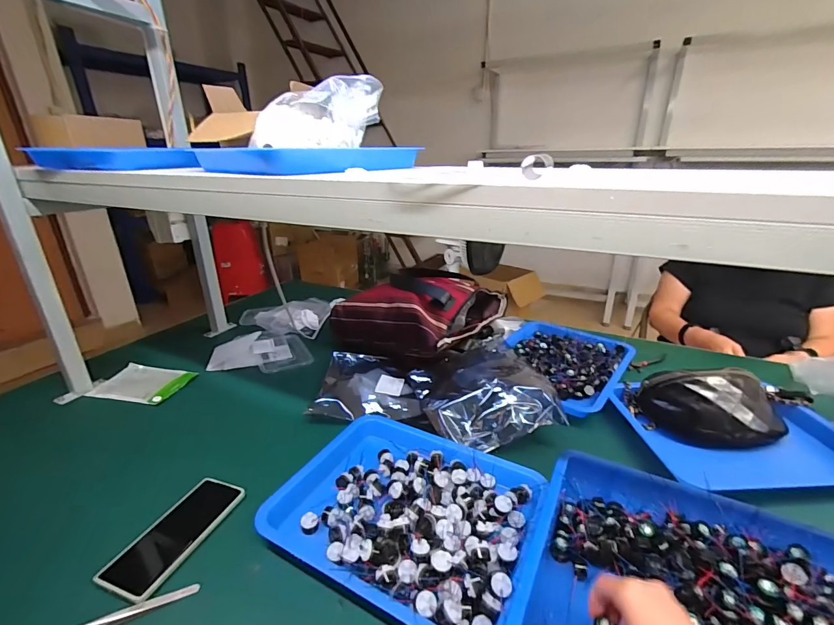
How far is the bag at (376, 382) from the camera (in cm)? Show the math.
Endpoints: (312, 402), (426, 418)
Real span ≈ 22.7 cm
Span in the image = √((426 - 312)² + (418 - 402)²) = 115 px
Focal length ≈ 400 px
Depth = focal length × real span / span in the image = 400 × 22.7 / 115 = 79.0 cm
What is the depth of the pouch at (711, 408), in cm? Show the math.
Endpoints: (638, 408), (775, 408)
Real span ≈ 23.1 cm
Span in the image = 775 - 638 = 137 px
Depth = focal length × real span / span in the image = 400 × 23.1 / 137 = 67.4 cm
